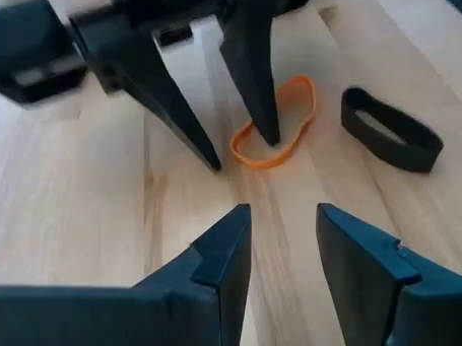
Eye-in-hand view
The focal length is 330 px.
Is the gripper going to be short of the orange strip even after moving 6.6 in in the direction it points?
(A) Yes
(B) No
B
